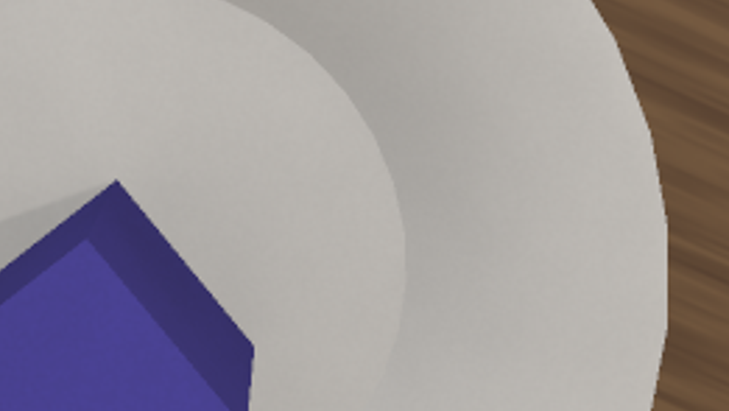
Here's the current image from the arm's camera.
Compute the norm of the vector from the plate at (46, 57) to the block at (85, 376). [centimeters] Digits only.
4.5
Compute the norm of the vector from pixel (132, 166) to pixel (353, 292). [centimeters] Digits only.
3.4
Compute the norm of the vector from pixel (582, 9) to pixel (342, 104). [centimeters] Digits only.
3.4
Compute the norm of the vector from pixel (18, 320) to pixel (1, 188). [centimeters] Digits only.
3.2
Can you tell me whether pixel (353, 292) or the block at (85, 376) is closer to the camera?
block at (85, 376)
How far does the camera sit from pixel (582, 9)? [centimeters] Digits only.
18.6
